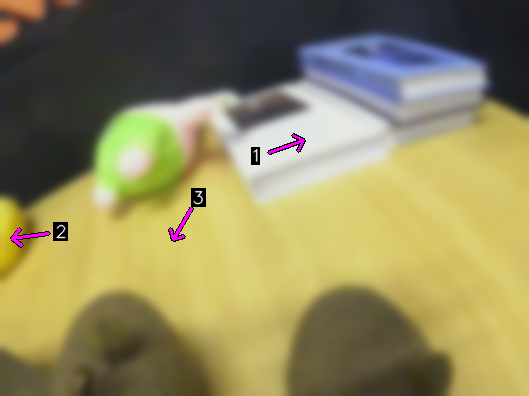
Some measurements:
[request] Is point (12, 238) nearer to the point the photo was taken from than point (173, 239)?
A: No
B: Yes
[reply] A: No
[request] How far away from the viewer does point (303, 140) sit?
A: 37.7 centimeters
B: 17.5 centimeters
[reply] A: 37.7 centimeters
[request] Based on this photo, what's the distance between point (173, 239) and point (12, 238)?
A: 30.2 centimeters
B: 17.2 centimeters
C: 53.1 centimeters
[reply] A: 30.2 centimeters
